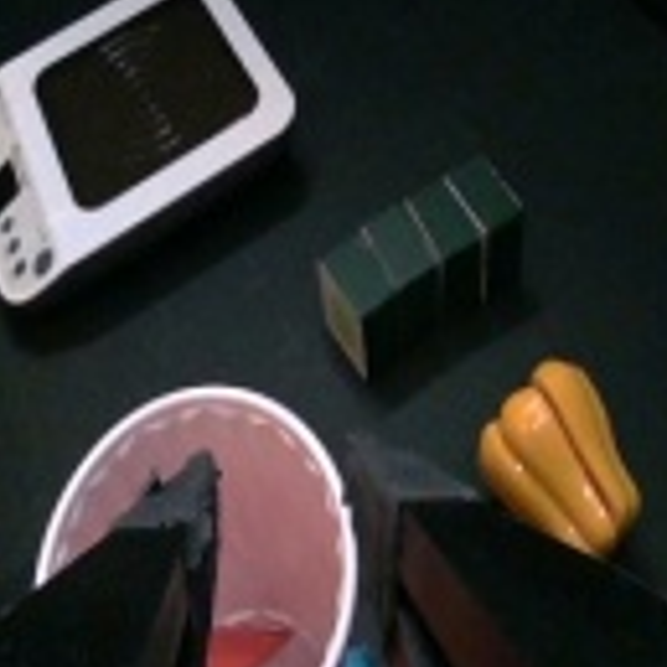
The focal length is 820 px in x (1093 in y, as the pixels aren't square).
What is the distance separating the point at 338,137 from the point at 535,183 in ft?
0.370

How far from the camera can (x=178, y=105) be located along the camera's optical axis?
45.5 centimetres

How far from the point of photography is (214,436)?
0.287m

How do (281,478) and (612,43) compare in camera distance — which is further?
(612,43)

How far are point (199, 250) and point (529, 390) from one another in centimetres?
19.4

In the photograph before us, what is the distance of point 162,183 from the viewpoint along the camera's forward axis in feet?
1.409

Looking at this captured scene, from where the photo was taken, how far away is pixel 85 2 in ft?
1.918

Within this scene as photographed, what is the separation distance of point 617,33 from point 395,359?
22.2 centimetres

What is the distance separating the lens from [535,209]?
0.444 meters

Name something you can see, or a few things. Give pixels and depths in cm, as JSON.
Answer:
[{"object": "dark block", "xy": [426, 261], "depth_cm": 38.4}]

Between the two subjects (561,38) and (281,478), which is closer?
(281,478)

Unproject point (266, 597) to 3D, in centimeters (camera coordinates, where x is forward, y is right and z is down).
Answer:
(32.7, -2.8, 8.1)

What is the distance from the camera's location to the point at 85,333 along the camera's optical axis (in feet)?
1.407

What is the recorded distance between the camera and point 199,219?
18.10 inches

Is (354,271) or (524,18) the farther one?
(524,18)

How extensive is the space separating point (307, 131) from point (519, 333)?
16.3 cm

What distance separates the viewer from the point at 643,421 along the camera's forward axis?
37.7cm

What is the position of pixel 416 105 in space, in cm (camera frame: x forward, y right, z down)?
(49.1, 4.7, -10.0)
